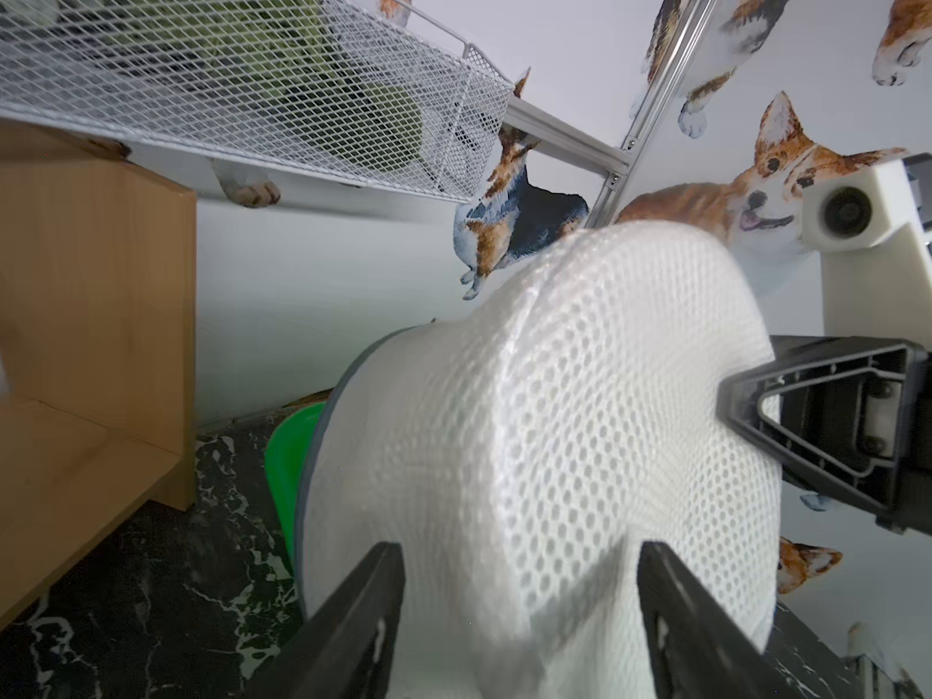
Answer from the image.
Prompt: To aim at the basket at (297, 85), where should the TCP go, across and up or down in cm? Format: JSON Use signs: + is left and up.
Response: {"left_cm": 14.1, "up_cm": 11.1}

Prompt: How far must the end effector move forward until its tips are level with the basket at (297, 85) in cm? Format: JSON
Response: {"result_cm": 22.2}

